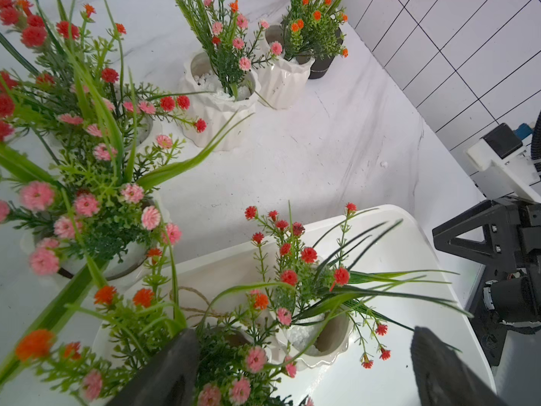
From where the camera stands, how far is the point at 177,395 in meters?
0.091

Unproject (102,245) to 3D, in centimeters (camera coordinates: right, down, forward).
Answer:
(-9.0, 2.1, 15.0)

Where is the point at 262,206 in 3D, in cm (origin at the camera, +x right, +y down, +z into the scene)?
(-0.8, 0.4, 33.6)

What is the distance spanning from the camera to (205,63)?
0.298 meters

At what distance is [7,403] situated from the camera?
0.676ft

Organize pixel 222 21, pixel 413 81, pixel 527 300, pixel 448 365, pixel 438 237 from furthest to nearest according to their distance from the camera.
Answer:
pixel 413 81, pixel 527 300, pixel 438 237, pixel 222 21, pixel 448 365

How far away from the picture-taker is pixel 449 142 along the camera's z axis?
607mm

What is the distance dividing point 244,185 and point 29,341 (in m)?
0.250

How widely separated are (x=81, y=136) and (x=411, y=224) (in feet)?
1.117

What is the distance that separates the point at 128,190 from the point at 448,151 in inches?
25.82

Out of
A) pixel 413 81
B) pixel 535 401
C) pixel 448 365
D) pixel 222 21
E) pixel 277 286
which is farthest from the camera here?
pixel 413 81

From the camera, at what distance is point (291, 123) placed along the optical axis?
41.3 centimetres

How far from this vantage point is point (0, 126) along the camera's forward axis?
0.380 ft

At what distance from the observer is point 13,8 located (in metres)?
0.139

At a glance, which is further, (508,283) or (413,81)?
(413,81)

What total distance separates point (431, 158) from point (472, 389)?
570 millimetres

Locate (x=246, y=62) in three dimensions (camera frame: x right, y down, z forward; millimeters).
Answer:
(-20, -119, 230)

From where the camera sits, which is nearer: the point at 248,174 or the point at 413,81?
the point at 248,174

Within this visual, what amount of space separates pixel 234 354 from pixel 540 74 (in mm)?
695

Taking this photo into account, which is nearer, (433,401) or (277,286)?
(433,401)

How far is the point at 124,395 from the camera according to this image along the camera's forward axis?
0.073 m

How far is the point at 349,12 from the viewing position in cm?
67.4

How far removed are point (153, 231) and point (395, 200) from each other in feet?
1.321
